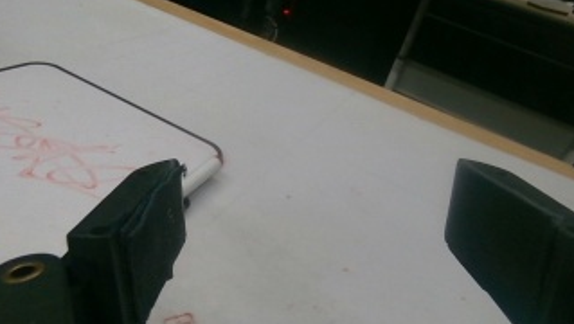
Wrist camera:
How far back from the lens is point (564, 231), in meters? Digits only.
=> 0.067
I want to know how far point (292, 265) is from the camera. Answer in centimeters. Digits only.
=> 22.6
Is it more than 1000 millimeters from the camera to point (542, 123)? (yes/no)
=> yes
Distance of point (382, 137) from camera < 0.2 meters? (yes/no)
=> no
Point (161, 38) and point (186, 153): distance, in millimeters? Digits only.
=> 231
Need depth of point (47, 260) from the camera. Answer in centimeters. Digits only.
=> 6.3
